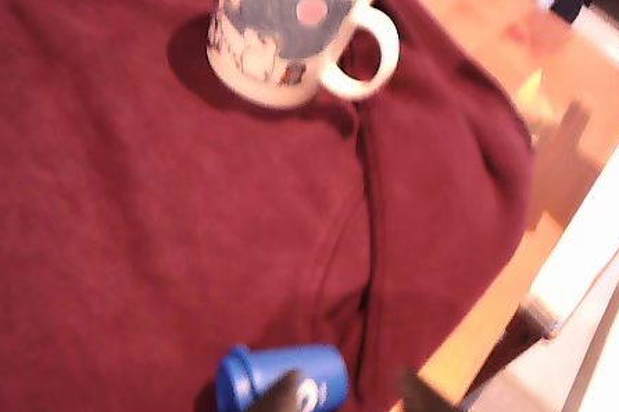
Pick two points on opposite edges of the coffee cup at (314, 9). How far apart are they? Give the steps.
True span ~ 8.3 cm
Edges: (214, 9), (372, 9)
Span in the image = 372 - 214 = 158 px
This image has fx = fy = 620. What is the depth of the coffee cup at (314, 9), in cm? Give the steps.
Depth = focal length * true span / span in the image = 620 * 8.3 / 158 = 32.6 cm
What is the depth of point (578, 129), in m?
0.481
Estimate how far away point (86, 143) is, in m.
0.287
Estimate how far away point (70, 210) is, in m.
0.264
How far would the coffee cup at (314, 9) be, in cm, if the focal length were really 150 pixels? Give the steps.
Depth = focal length * true span / span in the image = 150 * 8.3 / 158 = 7.9 cm
